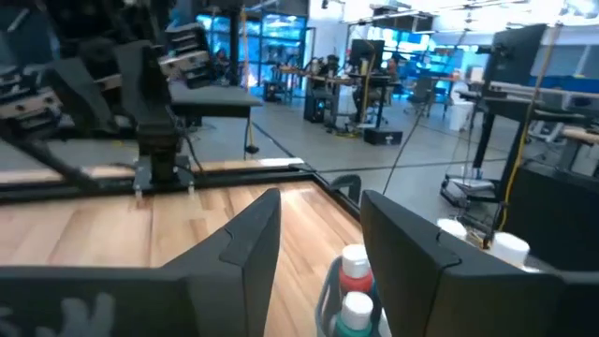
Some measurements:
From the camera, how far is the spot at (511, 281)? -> 0.04 metres, roughly.
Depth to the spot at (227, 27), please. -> The spot at (227, 27) sits about 1.41 metres away.
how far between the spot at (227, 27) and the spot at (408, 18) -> That's roughly 4.70 metres.
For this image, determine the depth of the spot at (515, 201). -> 2.12 metres.
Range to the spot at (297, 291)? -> Close to 0.42 metres.
